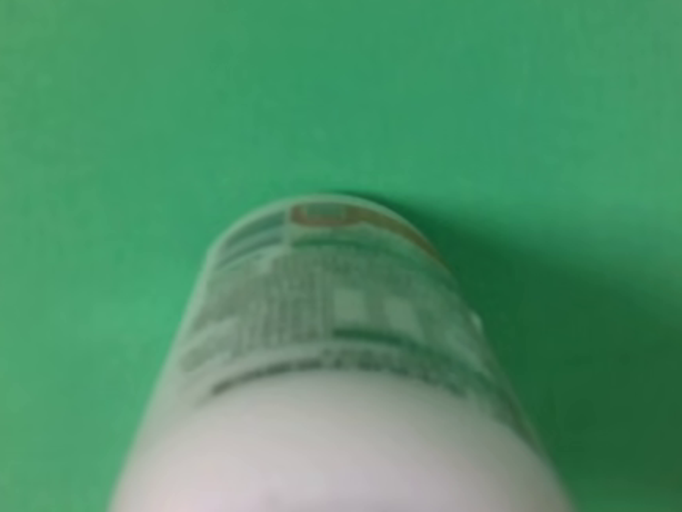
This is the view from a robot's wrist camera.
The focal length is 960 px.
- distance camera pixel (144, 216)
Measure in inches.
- 8.3 inches
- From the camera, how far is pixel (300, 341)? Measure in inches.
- 4.8 inches
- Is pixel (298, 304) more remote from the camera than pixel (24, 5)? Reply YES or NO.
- NO
